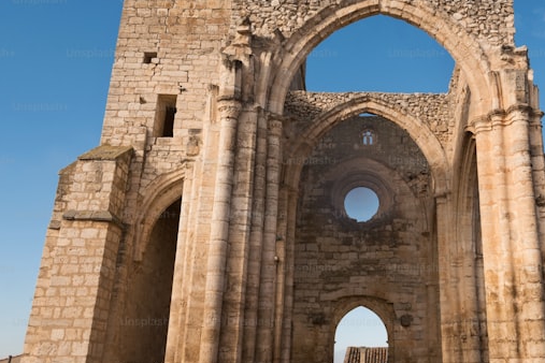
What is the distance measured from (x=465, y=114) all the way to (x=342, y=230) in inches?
233

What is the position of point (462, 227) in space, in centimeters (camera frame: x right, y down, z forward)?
(424, 102, 1157)

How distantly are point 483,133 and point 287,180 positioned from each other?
6.01 meters

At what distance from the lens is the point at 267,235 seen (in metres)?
7.90

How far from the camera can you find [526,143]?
7548 millimetres

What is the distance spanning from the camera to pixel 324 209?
16268mm

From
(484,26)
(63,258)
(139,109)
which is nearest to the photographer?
(484,26)

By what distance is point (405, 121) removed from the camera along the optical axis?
1315 centimetres

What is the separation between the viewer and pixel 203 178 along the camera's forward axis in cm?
809

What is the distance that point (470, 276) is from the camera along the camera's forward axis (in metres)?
11.1

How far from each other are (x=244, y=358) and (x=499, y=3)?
706 centimetres

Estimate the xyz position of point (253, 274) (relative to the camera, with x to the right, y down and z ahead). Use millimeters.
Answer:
(-237, 1277, 7603)

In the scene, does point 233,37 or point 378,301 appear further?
point 378,301

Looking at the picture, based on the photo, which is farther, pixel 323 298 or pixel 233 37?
pixel 323 298

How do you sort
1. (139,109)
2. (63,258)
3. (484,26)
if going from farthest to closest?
(139,109), (63,258), (484,26)

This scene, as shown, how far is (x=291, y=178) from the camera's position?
13450 mm

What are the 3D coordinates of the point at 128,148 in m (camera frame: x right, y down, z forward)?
(-3.21, -0.76, 13.13)

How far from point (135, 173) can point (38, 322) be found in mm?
3646

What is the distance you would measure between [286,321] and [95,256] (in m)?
4.22

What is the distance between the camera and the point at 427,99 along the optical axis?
13258 mm

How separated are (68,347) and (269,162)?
19.3ft

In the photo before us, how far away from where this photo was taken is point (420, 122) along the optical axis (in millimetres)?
13032
